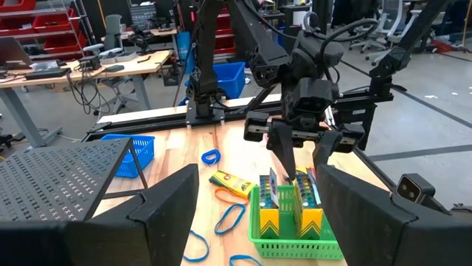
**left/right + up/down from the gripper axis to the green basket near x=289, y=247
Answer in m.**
0.063 meters to the right, then 0.213 meters down

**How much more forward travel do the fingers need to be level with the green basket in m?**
~0.169 meters

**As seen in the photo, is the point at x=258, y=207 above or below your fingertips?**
below

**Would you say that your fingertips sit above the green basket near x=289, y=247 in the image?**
yes

